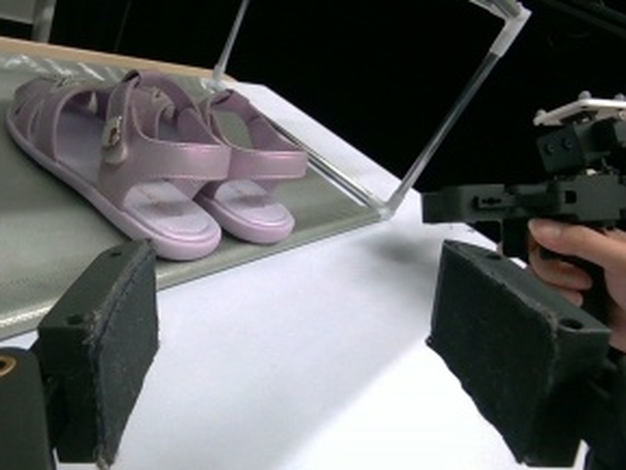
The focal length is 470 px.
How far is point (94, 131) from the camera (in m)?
0.301
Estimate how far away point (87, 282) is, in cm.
8.4
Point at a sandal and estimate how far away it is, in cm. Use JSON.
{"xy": [115, 159], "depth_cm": 23.1}
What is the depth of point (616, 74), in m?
1.034
